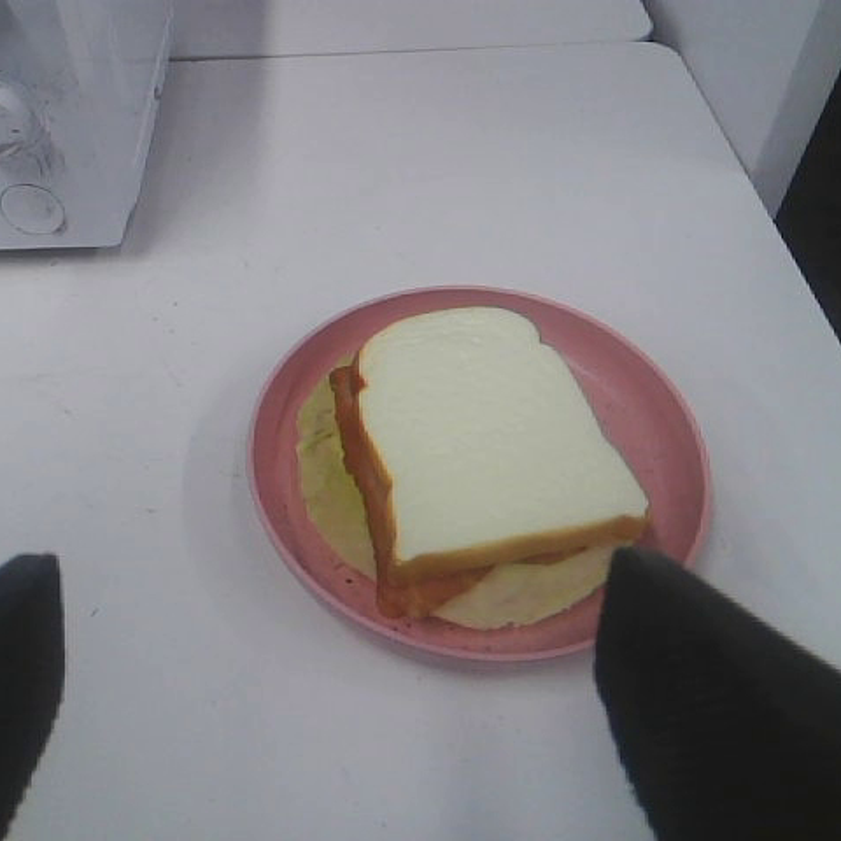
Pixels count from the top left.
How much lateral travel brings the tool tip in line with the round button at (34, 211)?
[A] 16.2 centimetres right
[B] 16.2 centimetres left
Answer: [B]
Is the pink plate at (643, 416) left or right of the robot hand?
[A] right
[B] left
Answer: [A]
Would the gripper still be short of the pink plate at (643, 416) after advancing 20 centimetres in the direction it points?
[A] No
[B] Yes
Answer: [B]
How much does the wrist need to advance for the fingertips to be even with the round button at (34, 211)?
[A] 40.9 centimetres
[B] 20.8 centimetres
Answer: [A]
